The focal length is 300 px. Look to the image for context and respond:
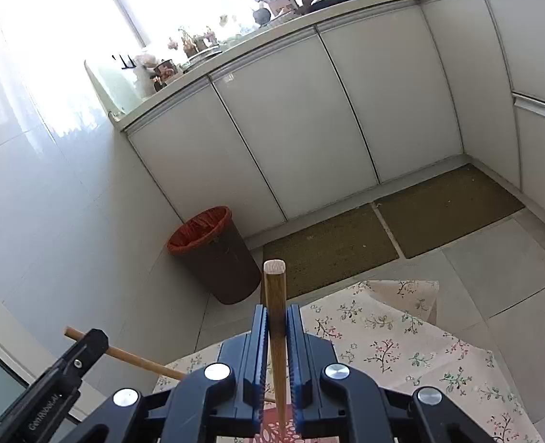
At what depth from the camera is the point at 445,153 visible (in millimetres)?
1027

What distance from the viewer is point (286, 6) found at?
1.15 meters

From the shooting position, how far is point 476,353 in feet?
0.99

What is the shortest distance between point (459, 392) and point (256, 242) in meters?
1.06

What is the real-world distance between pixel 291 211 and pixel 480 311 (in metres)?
0.80

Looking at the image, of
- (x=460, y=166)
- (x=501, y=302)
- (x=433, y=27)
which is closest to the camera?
(x=501, y=302)

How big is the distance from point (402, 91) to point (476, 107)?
0.893ft

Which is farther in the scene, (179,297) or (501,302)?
(179,297)

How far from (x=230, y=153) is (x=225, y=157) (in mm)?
25

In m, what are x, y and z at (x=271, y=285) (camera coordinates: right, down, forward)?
(0.000, 0.023, 0.106)

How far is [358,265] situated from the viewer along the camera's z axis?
3.051 ft

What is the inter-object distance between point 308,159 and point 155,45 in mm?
1101

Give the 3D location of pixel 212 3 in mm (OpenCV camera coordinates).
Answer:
(-329, -1203, 1275)

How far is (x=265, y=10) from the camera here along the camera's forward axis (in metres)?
1.25

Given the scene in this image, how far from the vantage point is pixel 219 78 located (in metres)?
0.92

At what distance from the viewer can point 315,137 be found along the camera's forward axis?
40.35 inches

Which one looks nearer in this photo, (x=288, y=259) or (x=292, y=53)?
(x=292, y=53)

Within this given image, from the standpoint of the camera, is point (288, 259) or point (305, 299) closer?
point (305, 299)

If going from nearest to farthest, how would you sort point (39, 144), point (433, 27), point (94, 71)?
point (39, 144) → point (433, 27) → point (94, 71)

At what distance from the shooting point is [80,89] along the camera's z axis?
829 mm

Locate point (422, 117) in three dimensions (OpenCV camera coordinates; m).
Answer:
(0.554, -0.397, 0.957)

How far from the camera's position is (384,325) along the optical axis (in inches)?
16.21

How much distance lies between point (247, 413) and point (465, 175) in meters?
1.26
